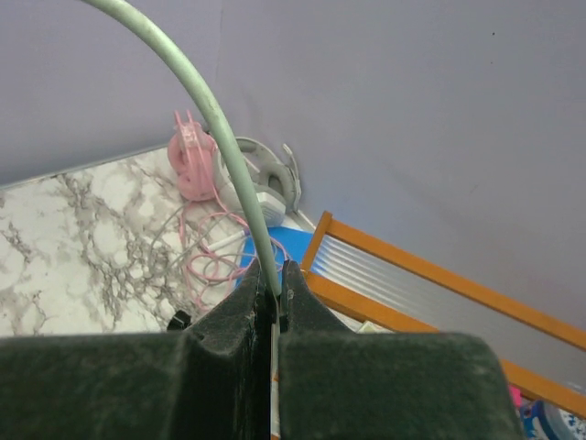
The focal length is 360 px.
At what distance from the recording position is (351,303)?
1.168 ft

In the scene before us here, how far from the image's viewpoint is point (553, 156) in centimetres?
42.0

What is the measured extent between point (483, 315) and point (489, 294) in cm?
2.5

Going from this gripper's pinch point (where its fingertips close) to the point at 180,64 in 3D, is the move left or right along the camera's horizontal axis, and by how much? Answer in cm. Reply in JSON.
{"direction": "left", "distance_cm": 2.4}

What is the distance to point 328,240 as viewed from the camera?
40.8cm

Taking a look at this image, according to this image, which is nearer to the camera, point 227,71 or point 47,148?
point 47,148

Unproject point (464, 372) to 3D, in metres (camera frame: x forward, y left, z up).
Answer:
(0.031, -0.015, -0.013)

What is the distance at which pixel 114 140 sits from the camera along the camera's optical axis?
2.731 ft

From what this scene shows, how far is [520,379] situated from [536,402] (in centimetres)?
15.4

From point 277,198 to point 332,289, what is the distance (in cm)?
40.5

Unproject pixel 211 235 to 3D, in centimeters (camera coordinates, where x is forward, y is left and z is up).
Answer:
(73.7, 17.2, -2.6)

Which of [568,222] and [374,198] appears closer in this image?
[568,222]

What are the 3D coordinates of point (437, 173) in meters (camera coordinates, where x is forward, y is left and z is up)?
(0.543, -0.215, 0.074)

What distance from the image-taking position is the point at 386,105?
0.56m

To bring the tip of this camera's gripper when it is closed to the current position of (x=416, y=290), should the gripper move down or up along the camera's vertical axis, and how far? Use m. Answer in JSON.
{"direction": "down", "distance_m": 0.056}

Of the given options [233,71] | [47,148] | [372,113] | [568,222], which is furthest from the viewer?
[233,71]

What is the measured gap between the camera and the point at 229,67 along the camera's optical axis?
33.47 inches

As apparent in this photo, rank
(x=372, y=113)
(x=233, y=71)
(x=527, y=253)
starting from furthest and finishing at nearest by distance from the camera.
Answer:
1. (x=233, y=71)
2. (x=372, y=113)
3. (x=527, y=253)

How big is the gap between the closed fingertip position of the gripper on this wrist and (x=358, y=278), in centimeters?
25.4

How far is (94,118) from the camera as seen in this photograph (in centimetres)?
76.6

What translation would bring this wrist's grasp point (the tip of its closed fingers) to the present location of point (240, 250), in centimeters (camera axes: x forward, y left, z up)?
(57.4, 10.6, -3.7)

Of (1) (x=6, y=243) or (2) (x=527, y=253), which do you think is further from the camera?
(1) (x=6, y=243)

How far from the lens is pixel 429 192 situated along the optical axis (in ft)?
1.86

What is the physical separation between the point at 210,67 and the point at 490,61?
657 millimetres

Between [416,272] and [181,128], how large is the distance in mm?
459

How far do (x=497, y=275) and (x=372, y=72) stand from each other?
36.5 centimetres

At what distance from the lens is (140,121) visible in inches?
33.23
